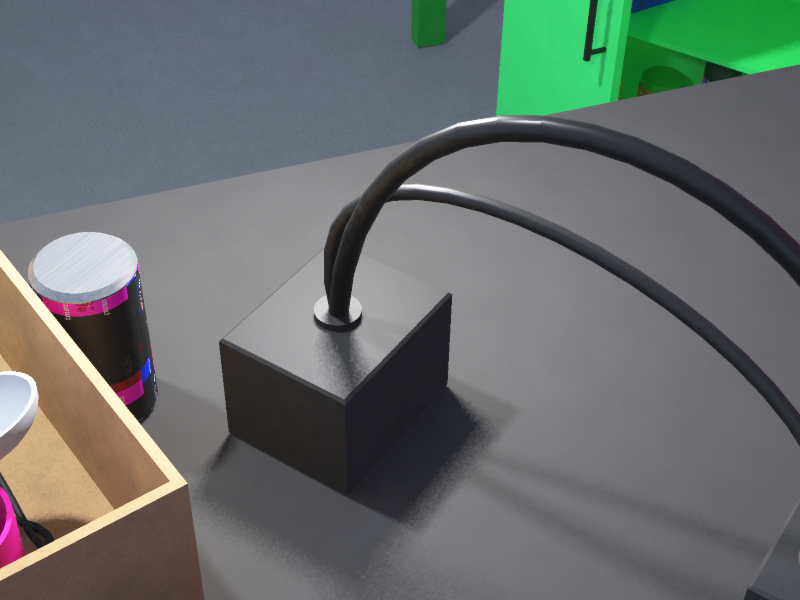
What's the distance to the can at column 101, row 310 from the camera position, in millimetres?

789

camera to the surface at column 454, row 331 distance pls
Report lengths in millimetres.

938

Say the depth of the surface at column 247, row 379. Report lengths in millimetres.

812

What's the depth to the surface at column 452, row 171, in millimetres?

1081

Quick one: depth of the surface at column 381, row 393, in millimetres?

806

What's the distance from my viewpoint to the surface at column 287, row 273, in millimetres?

983

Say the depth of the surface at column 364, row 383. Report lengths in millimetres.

780

